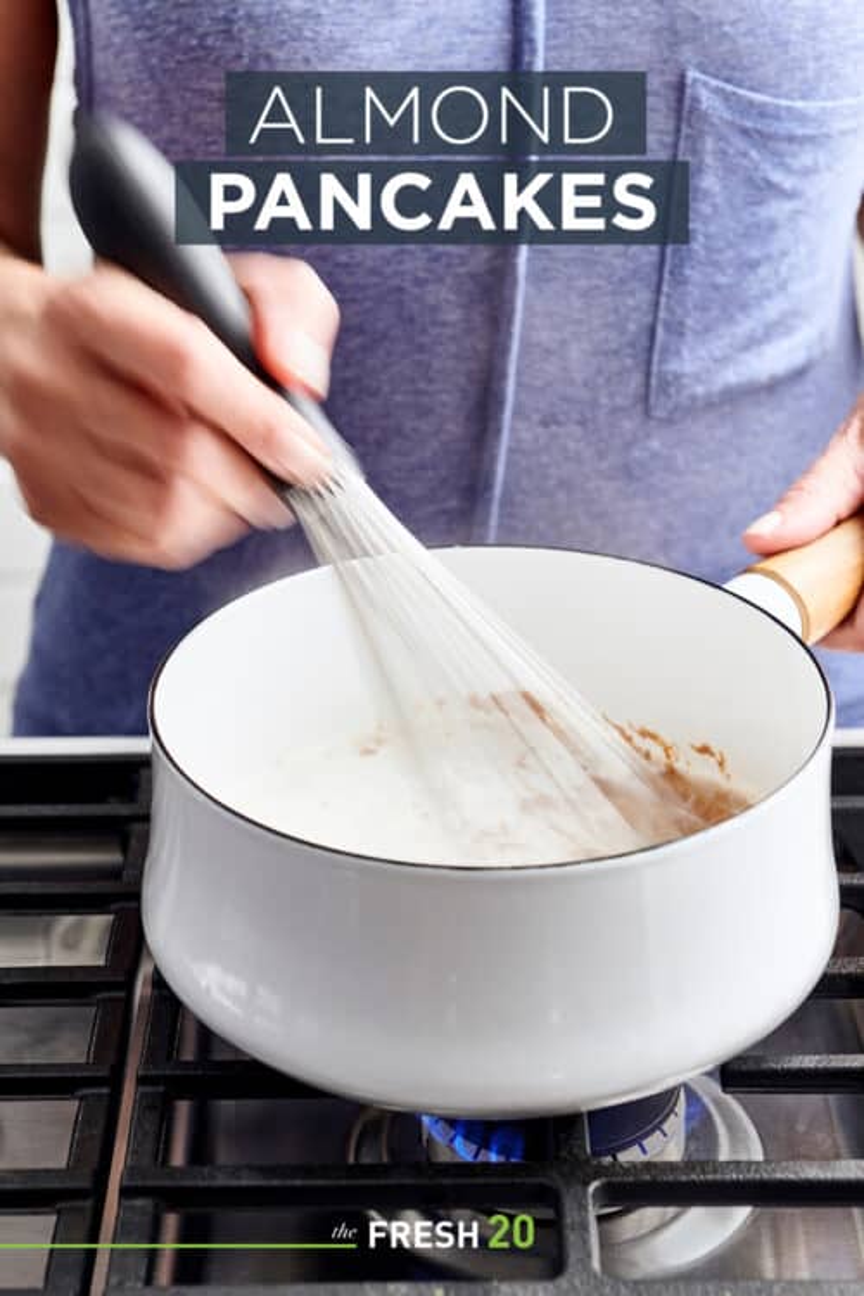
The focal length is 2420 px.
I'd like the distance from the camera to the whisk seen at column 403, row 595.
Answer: approx. 0.748 metres
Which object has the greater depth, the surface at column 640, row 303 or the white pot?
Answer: the surface at column 640, row 303
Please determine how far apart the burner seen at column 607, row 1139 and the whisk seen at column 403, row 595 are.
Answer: approx. 0.182 metres
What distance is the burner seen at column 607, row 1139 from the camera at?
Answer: approx. 0.664 metres
